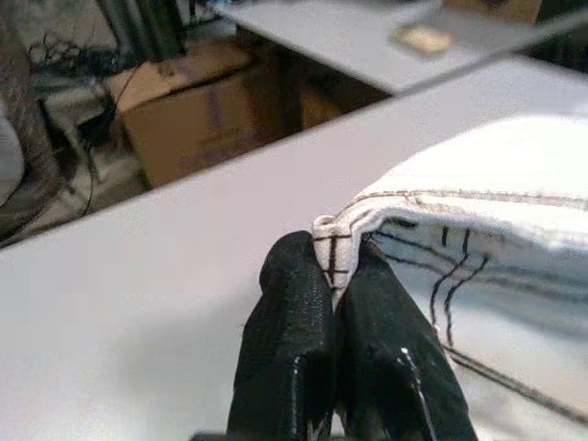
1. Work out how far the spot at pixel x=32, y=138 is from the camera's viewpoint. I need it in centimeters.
around 88.9 cm
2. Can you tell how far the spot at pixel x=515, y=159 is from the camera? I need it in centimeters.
around 10.8 cm
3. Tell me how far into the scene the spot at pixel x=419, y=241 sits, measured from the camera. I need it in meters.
around 0.104 m
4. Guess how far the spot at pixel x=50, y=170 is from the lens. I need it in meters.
around 0.951 m
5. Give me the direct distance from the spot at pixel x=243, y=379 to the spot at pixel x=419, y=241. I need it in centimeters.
around 6.5 cm
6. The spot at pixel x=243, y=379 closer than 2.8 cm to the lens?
no
